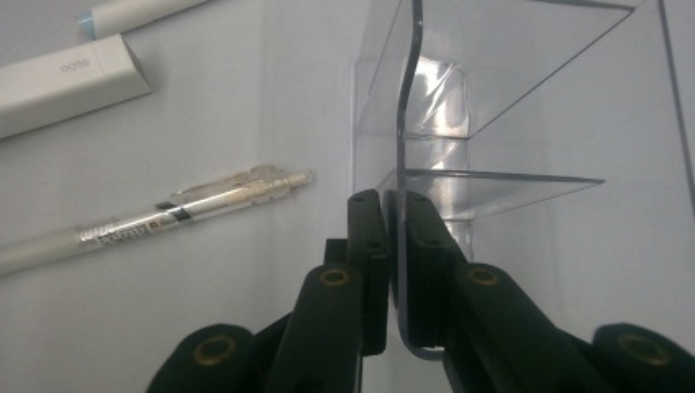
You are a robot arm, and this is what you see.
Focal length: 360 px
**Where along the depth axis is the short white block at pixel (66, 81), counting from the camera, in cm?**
~14.1 cm

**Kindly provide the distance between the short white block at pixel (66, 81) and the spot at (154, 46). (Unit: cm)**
~4.4 cm

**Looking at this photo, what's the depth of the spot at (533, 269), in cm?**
~17.6 cm

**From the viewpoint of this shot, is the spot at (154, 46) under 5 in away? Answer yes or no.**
No

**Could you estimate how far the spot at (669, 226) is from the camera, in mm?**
~191 mm

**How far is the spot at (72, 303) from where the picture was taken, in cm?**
~14.5 cm

